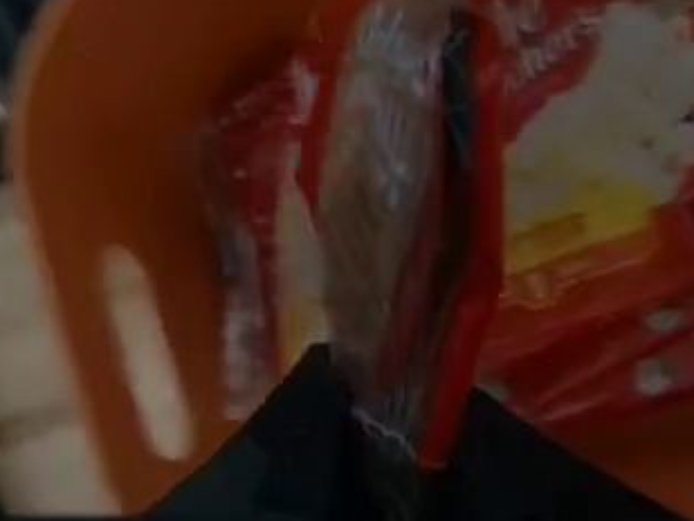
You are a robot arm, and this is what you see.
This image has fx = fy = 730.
Looking through the camera, the surface at (46, 23) is about 164 millimetres away.
Given the surface at (432, 425) and the surface at (508, 391), the farther one from the lens is the surface at (508, 391).
The distance between the lens and the surface at (441, 355) is 76 millimetres.
The surface at (409, 174) is at a depth of 79 millimetres.
The picture puts the surface at (201, 28) at a depth of 184 millimetres.
Seen from the camera, the surface at (632, 194) lies at a depth of 189 millimetres.
